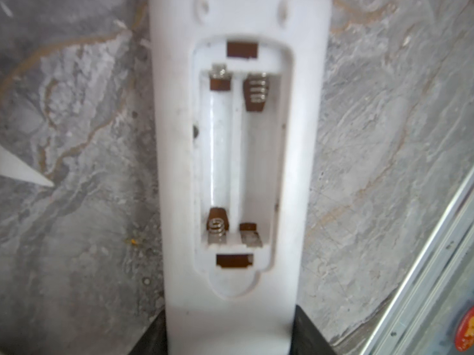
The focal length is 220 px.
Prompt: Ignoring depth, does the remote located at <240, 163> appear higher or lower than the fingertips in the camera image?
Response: In the camera image, the remote located at <240, 163> appears higher than the fingertips.

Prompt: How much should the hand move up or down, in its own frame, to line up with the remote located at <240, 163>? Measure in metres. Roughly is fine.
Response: Move 0.06 metres up.

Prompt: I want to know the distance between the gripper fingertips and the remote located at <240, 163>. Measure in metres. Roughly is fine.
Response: The gap is 0.07 metres.

